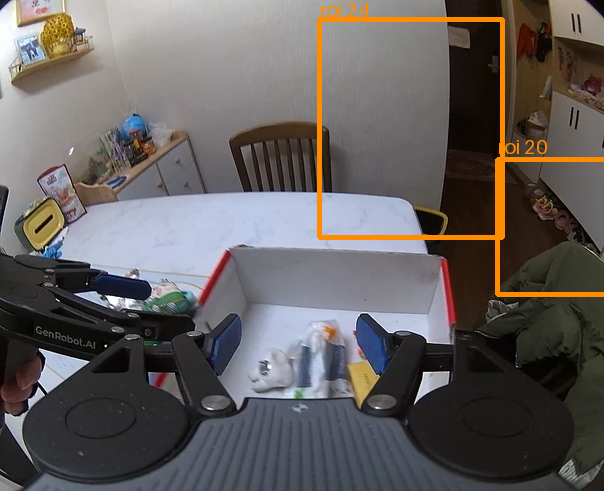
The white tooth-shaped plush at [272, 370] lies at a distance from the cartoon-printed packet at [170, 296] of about 19.7cm.
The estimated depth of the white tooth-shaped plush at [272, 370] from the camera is 30.7cm.
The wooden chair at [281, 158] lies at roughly 124.4cm from the camera.
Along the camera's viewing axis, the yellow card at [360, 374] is 28.4cm out.
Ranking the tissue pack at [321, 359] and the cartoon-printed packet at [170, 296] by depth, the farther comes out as the cartoon-printed packet.
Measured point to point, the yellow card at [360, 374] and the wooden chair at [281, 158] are 112.1cm apart.
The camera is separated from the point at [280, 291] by 39.6cm.
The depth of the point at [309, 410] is 5.4cm.
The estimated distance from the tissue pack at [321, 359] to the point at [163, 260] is 42.0cm.
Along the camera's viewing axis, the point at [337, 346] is 32.3cm out.
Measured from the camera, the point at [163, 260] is 54.9cm away.
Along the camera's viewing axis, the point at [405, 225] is 52.4cm out.
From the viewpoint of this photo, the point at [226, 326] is 11.6cm away.
